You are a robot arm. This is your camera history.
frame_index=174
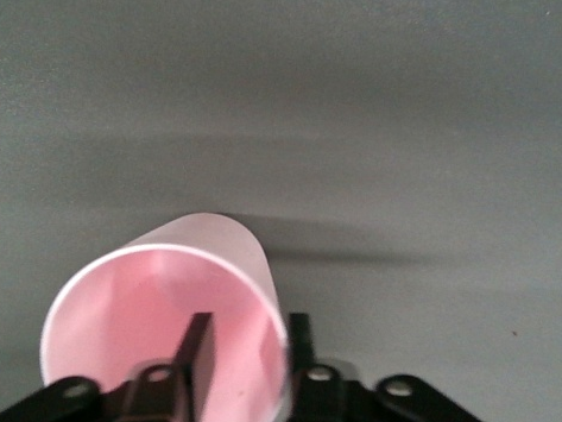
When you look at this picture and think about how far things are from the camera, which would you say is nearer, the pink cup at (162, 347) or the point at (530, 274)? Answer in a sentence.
Between the pink cup at (162, 347) and the point at (530, 274), the one that comes first in depth is the pink cup at (162, 347).

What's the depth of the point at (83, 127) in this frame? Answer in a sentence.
In this image, the depth of the point at (83, 127) is roughly 0.207m.

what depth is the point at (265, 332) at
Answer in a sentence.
The depth of the point at (265, 332) is 0.189m.

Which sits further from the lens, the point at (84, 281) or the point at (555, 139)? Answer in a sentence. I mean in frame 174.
Between the point at (555, 139) and the point at (84, 281), the greater distance from the camera belongs to the point at (555, 139).

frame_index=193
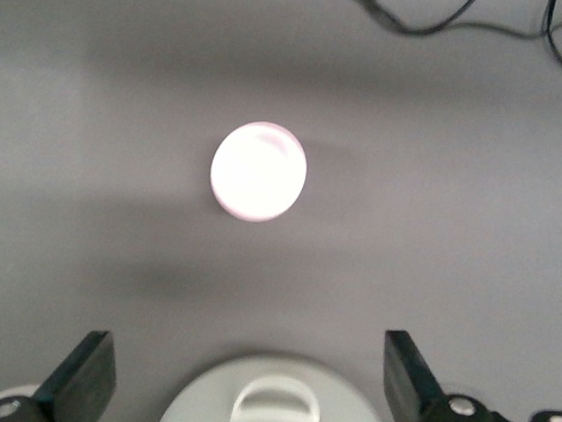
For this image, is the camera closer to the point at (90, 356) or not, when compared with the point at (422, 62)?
Yep

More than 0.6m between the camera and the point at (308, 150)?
Nope

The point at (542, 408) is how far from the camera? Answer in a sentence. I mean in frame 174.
The range from the camera to the point at (542, 408) is 0.243m.

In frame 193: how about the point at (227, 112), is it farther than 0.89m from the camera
Nope

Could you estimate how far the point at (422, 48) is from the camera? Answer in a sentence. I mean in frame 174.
The depth at the point at (422, 48) is 0.203m.

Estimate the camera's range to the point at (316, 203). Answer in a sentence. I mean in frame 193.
Relative to the camera, the point at (316, 203) sits at a depth of 0.467m.

